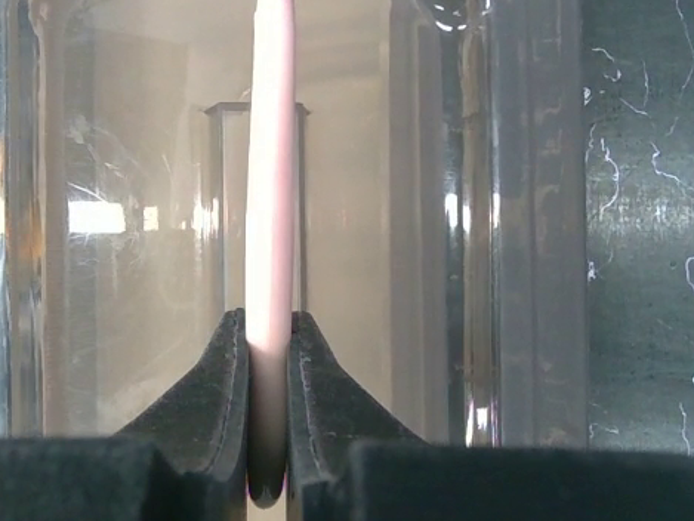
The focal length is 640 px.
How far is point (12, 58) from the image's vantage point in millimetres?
177

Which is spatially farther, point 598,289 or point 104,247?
point 598,289

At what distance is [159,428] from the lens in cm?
7.8

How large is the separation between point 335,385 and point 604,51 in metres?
0.34

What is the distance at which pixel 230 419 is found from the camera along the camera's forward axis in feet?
0.27

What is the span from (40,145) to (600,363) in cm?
32.2

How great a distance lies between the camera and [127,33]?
188 millimetres

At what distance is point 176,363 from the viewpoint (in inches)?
7.72

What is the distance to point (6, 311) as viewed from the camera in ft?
0.58

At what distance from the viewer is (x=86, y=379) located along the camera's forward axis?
7.47 inches

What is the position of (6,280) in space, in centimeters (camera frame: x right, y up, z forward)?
(-9.9, -0.6, 17.6)

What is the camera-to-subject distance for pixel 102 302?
19.0cm

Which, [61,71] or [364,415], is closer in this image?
[364,415]

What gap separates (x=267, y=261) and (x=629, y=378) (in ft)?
1.08

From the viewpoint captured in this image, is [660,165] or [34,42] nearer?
[34,42]

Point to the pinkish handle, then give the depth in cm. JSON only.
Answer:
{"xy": [271, 147], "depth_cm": 10.0}

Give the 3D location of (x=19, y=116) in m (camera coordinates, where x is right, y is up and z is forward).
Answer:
(-0.096, 0.043, 0.178)
